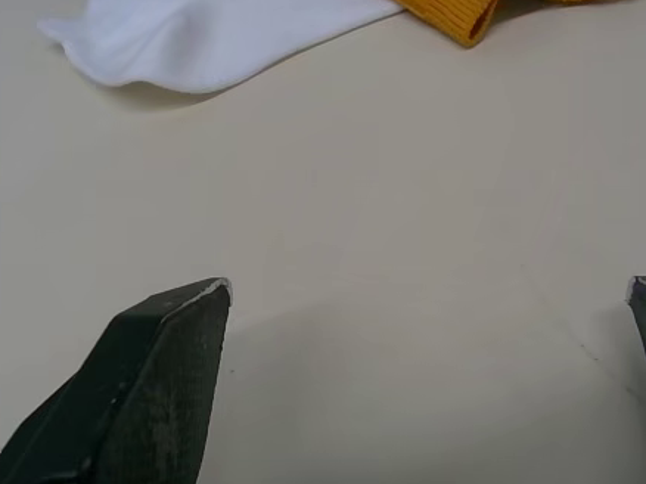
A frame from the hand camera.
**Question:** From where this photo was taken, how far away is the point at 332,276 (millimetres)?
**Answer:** About 129 millimetres.

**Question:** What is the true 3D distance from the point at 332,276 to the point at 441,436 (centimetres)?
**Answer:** Looks like 4.3 centimetres.

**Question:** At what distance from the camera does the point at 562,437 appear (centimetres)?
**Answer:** It's 9.7 centimetres away.

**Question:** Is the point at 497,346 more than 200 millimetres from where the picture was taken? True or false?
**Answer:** false

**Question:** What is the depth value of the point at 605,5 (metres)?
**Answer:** Its depth is about 0.176 metres.

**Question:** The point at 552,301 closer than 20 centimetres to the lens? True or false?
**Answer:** true

